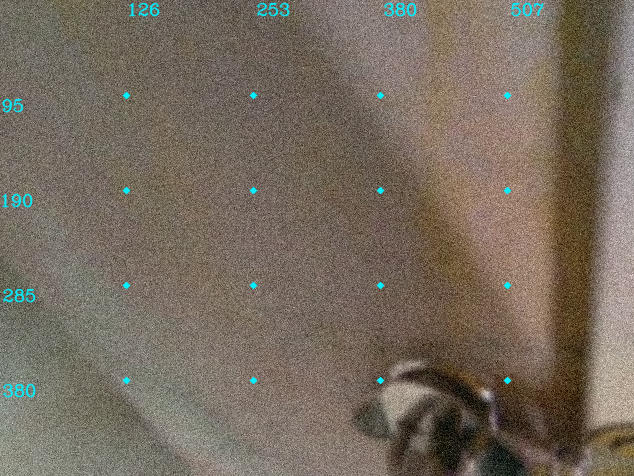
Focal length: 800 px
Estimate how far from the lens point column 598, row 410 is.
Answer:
Approximately 74mm.
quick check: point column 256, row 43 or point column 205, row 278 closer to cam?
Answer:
Point column 256, row 43.
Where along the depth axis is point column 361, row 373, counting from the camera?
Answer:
Approximately 89mm.
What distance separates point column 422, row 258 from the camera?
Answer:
Approximately 71mm.
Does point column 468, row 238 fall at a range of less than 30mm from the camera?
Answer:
No.
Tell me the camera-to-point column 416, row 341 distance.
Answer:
Approximately 79mm.
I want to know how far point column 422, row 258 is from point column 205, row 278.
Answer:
Approximately 28mm.
